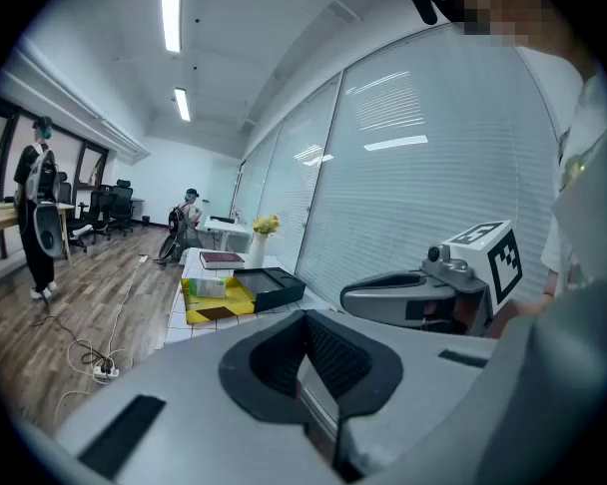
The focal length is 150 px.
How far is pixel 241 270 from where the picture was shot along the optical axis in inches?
24.51

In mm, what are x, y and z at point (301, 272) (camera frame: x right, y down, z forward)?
(-16, 195, 950)

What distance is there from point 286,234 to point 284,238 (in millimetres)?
39

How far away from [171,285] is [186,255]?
1.140 metres

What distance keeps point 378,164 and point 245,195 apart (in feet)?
8.532

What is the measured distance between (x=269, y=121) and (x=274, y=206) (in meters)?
2.107

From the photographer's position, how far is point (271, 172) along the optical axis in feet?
5.531

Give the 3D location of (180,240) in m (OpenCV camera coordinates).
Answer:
(-1.983, -0.029, 2.032)

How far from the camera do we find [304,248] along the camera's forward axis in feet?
3.105

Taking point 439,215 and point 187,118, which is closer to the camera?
point 439,215

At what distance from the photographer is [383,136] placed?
22.30 inches

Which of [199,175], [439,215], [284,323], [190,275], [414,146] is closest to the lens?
[284,323]

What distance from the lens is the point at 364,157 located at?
25.65 inches

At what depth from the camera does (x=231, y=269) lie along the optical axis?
2.515ft

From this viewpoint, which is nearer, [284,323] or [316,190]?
[284,323]

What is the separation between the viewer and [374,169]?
607 mm

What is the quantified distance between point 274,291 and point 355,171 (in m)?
0.673

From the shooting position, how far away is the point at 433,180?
0.413 metres

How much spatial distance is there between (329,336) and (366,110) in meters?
1.025

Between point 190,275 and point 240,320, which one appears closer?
point 240,320

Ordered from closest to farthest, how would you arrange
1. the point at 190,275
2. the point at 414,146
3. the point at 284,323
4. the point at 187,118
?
the point at 284,323 → the point at 414,146 → the point at 190,275 → the point at 187,118

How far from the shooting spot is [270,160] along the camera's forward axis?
69.33 inches

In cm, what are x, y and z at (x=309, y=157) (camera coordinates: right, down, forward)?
(4.8, -62.6, 101.3)
